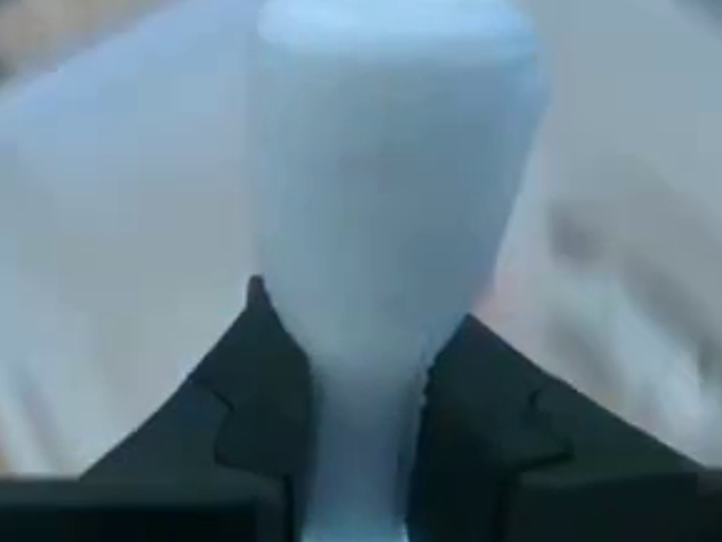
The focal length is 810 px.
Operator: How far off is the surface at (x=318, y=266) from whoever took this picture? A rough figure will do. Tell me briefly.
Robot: Somewhere near 82 mm.
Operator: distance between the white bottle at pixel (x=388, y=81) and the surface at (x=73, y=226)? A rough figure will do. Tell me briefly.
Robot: That's roughly 385 mm.
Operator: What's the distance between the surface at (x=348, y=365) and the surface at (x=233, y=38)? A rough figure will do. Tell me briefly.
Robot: 358 mm
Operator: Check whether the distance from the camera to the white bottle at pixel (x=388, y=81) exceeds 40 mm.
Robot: yes
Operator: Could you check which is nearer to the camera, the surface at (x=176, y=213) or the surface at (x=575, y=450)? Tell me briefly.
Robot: The surface at (x=575, y=450), by the look of it.
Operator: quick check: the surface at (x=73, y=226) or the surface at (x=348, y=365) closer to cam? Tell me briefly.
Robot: the surface at (x=348, y=365)
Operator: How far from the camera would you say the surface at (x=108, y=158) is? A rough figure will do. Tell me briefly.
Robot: Around 410 mm.
